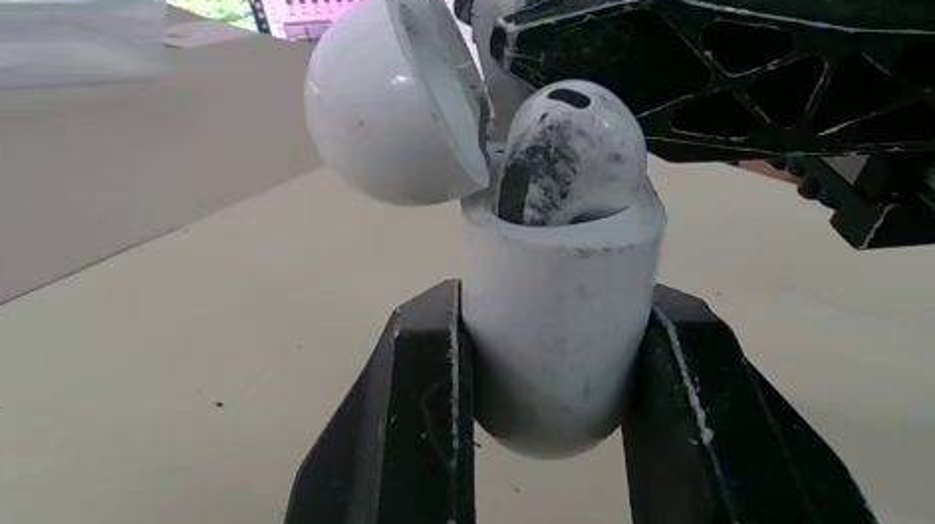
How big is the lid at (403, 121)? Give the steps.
Real span: about 1.9 cm
Edges: (348, 11), (443, 201)
Apparent span = sqrt((443 - 348)^2 + (201 - 11)^2) = 212 px
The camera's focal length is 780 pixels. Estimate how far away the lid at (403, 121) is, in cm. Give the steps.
Distance from the camera = focal length * real span / apparent span = 780 * 1.9 / 212 = 7.0 cm
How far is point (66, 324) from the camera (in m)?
0.26
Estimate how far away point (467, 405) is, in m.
0.07
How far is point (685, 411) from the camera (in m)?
0.07
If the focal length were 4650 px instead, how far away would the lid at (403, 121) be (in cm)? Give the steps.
Distance from the camera = focal length * real span / apparent span = 4650 * 1.9 / 212 = 41.7 cm
